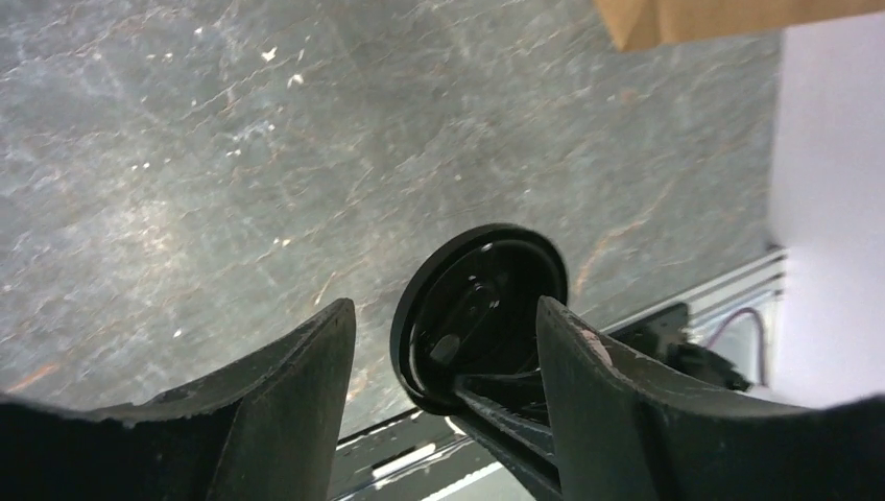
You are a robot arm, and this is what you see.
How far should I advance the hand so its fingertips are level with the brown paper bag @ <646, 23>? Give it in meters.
approx. 0.345m
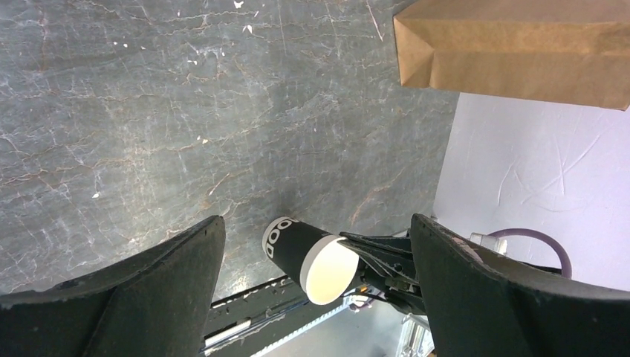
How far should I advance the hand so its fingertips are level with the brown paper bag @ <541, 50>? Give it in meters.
approx. 0.311m
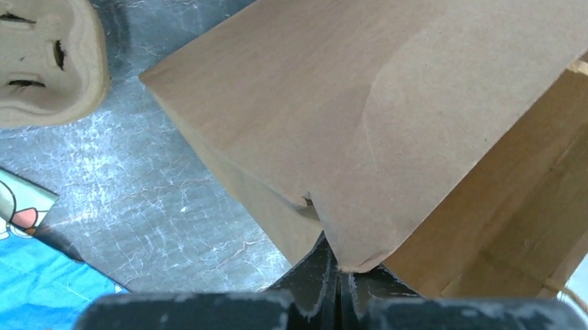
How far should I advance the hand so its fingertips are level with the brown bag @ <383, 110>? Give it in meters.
approx. 0.017m
